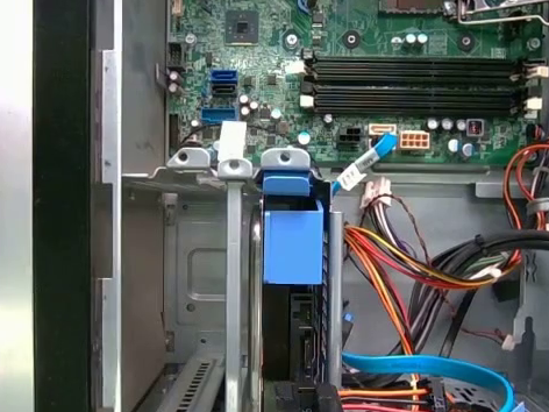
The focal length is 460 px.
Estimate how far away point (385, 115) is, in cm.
29.8
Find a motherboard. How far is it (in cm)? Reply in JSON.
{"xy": [330, 44], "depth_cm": 30.0}
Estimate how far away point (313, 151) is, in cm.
30.2
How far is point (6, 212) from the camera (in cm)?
32.5
